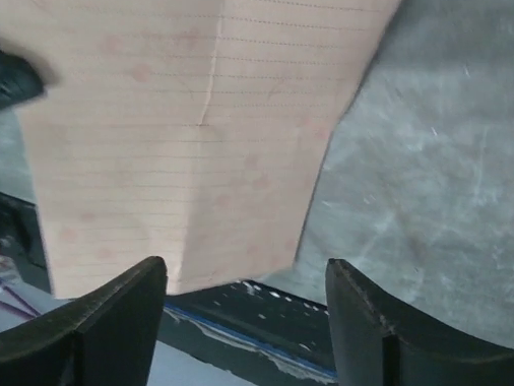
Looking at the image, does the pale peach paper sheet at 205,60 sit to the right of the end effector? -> No
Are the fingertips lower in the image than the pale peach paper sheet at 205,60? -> Yes.
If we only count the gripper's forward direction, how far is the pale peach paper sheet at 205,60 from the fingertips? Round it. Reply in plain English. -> For the fingertips to be even with the pale peach paper sheet at 205,60, the arm must advance 7 centimetres.
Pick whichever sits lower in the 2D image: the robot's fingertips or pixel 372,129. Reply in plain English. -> The robot's fingertips are lower in the 2D image.
